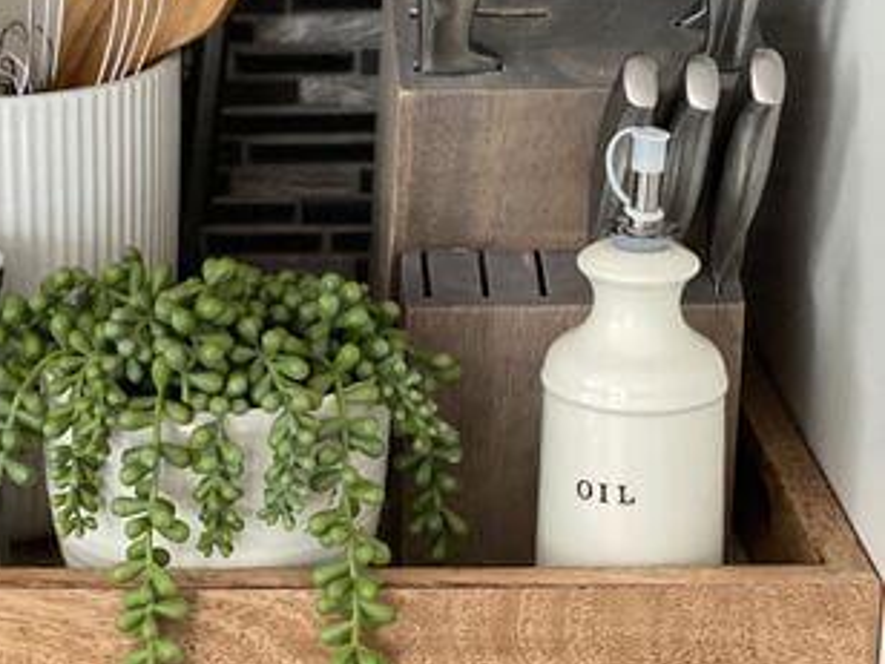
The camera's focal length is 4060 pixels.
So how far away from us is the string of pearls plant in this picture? Roughly 1.34 m from the viewpoint.
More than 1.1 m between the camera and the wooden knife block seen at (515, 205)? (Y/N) Y
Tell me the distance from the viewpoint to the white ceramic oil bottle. It's roughly 1.36 m from the lens.
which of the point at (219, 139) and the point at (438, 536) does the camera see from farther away The point at (219, 139) is farther.
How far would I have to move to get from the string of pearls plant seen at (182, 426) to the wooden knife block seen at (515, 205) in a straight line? About 0.17 m.
